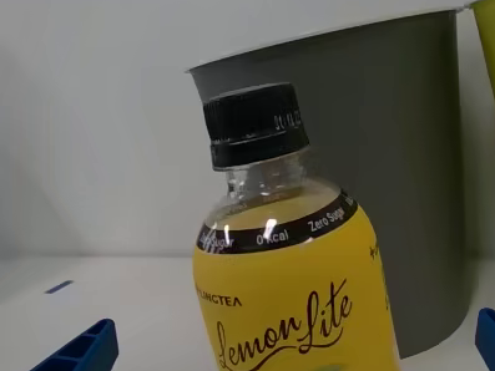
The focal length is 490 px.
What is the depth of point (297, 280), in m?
0.14
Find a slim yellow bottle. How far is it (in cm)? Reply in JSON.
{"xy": [292, 291], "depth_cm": 13.8}
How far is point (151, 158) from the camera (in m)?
0.64
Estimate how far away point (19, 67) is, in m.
0.69
